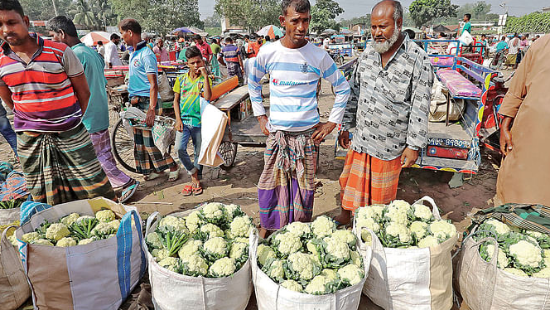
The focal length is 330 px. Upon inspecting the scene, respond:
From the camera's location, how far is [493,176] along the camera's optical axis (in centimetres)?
477

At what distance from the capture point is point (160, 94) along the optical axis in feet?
15.8

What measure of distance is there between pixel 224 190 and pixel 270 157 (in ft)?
6.42

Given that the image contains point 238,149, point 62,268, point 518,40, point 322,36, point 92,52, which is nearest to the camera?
point 62,268

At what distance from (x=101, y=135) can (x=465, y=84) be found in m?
4.87

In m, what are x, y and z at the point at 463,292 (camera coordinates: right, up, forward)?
(1.40, -1.02, 2.36)

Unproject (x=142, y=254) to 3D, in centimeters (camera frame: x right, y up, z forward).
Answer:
(-106, -80, 264)

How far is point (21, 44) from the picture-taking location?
2629 mm

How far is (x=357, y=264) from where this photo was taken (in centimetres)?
215

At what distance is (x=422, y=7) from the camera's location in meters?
61.9

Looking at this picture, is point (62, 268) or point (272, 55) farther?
point (272, 55)

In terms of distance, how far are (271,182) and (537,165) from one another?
93.9 inches

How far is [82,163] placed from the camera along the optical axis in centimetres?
323

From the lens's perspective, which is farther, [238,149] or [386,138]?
[238,149]

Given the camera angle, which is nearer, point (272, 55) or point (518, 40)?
point (272, 55)

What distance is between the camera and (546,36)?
269 centimetres

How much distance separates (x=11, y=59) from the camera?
2674mm

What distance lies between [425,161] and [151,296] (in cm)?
337

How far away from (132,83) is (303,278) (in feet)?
12.2

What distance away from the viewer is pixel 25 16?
2743mm

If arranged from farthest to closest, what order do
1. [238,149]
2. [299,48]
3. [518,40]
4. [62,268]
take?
[518,40]
[238,149]
[299,48]
[62,268]

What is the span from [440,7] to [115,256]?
72694 millimetres

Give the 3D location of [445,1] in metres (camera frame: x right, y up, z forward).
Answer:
(31.87, 28.73, 60.06)
